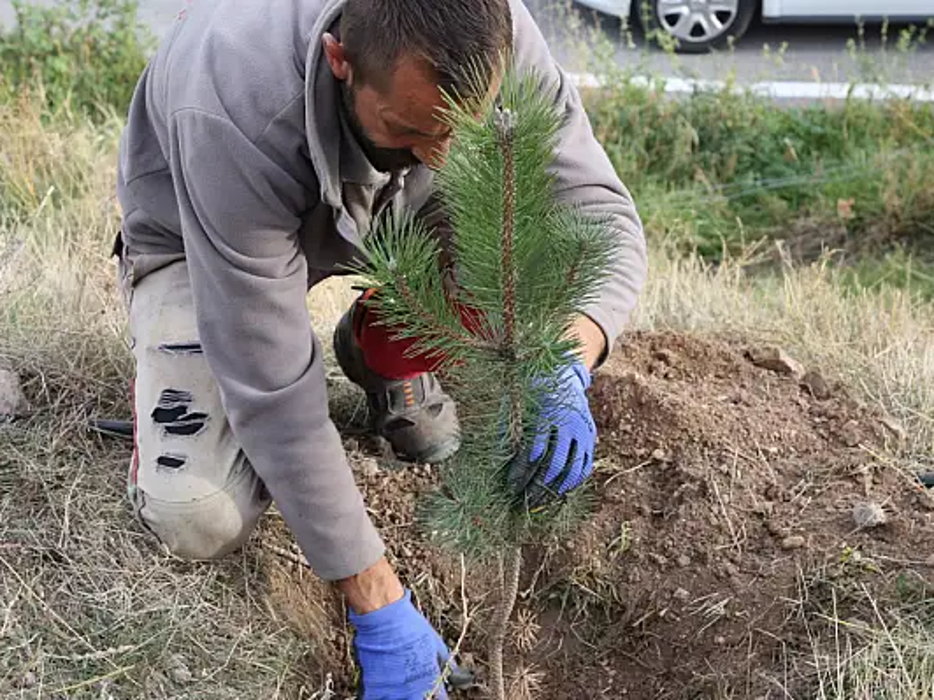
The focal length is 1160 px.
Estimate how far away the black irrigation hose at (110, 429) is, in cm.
293.0
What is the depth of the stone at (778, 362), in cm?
307.4
